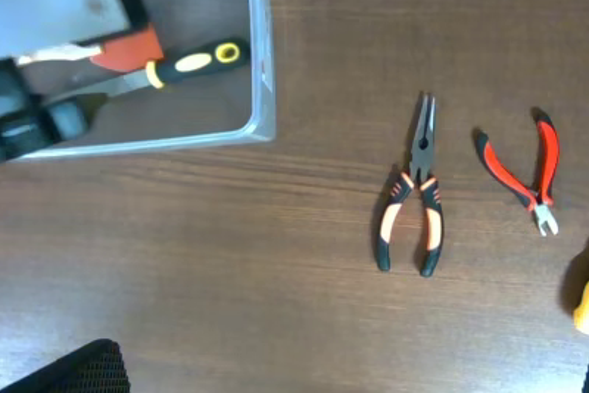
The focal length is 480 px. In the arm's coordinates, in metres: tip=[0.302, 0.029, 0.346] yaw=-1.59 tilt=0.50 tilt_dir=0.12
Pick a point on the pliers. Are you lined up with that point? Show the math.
Pliers: at (420, 177)
Going straight down, the gripper lands at: (384, 253)
Gap right in the image ≈ 0.033 m
Gap up in the image ≈ 0.070 m
Image right, in the arm's axes = (cos(yaw), sin(yaw)) = (cos(-1.59), sin(-1.59)) = (-0.019, -1.000)
Image up, in the arm's axes = (-sin(yaw), cos(yaw)) = (1.000, -0.019)
Move = gap right * image right + gap up * image up = 0.033 * (-0.019, -1.000) + 0.070 * (1.000, -0.019) = (0.069, -0.034) m
Goal = tip + move = (0.302, 0.029) + (0.069, -0.034) = (0.371, -0.005) m
Distance to move = sqrt(0.069^2 + (-0.034)^2) = 0.077 m
Lined up (within 0.02 m)? 0.077 >= 0.02, so no
